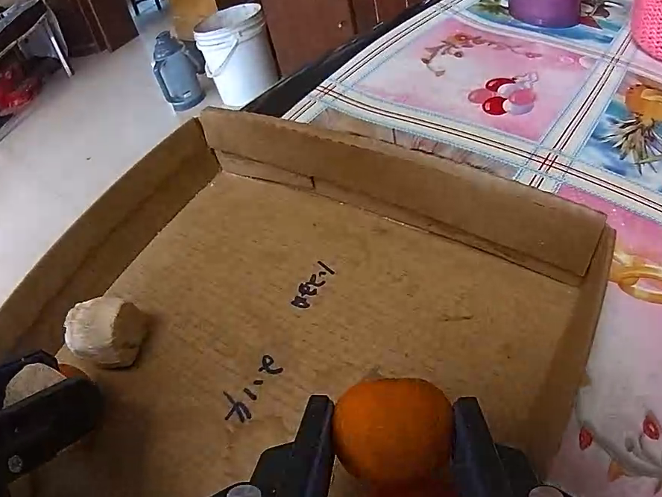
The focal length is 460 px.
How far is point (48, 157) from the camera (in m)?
1.848
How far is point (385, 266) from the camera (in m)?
0.180
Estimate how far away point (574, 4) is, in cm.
29.8
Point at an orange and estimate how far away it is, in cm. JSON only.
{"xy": [393, 426], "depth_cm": 10.4}
